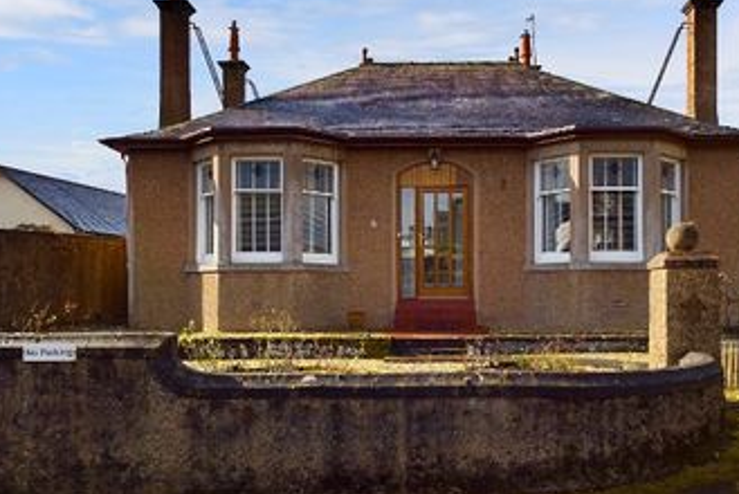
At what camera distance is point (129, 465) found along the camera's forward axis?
6358mm

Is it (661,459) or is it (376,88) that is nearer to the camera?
(661,459)

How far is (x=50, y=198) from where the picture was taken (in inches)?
1371

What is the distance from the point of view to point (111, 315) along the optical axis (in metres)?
17.8

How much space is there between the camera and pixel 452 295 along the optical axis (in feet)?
49.9

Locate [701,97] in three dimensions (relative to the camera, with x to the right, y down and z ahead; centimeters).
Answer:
(654, -294, 1613)

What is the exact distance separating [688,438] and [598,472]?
105cm

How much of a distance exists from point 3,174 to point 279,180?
80.5 ft

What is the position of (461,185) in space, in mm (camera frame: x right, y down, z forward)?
(1677, -1114, 15117)

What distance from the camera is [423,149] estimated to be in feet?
49.3

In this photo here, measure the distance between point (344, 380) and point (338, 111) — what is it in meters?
10.7

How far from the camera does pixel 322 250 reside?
15.2 meters

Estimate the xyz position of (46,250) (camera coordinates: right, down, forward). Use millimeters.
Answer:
(-5677, 67, 15374)

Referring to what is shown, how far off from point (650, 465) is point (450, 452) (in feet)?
5.66

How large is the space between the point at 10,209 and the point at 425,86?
23358 mm

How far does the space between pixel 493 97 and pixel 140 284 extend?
769cm

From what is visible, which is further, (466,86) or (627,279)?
(466,86)

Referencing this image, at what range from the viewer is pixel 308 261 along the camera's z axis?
14.8 meters

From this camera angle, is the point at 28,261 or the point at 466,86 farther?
the point at 466,86

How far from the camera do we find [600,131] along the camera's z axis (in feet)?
45.1

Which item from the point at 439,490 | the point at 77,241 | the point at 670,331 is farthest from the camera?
the point at 77,241

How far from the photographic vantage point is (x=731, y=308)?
587 inches

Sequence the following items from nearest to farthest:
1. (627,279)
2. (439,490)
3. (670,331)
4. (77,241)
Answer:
(439,490), (670,331), (627,279), (77,241)
